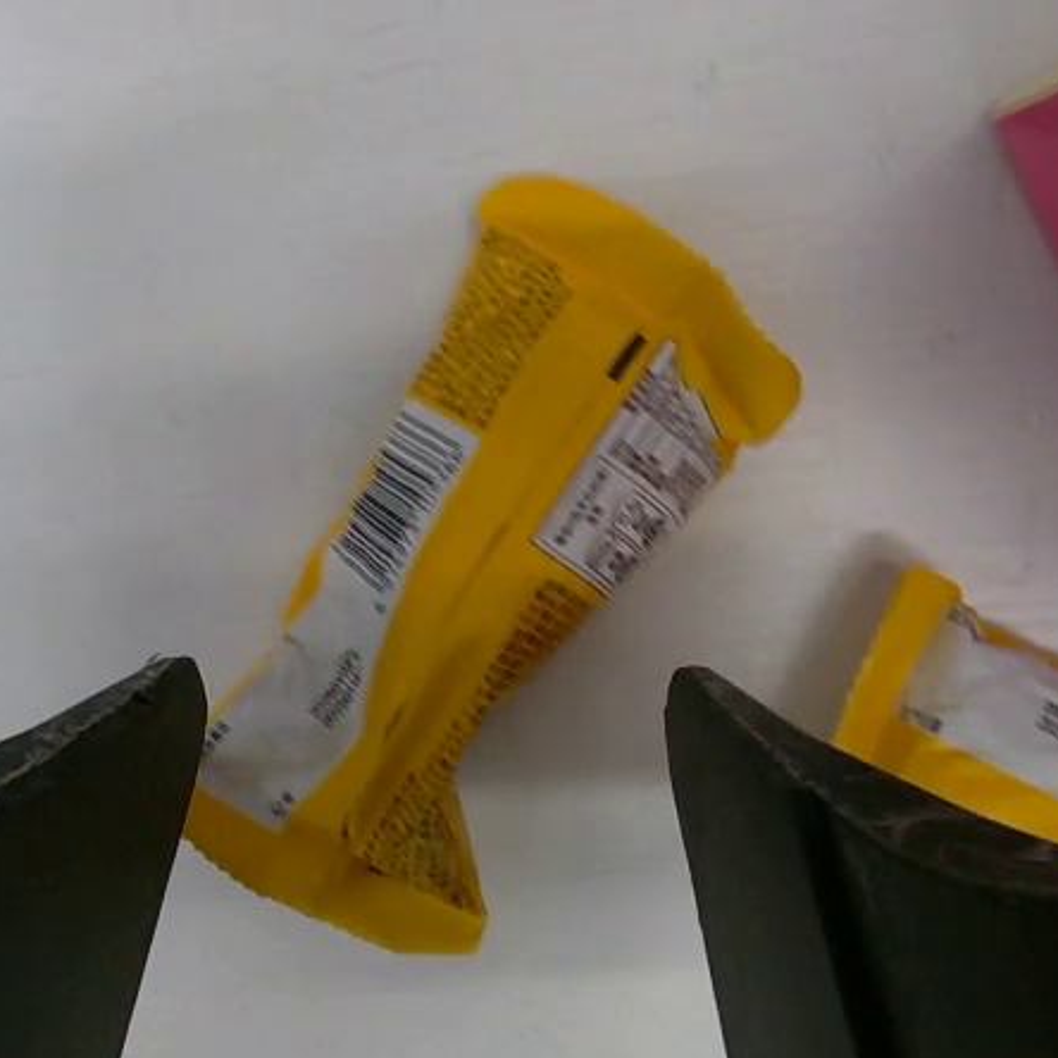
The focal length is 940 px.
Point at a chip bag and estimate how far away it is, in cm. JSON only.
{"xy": [594, 387], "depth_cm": 14.5}
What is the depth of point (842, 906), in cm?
7.9
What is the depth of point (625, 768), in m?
0.181
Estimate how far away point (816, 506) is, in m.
0.167
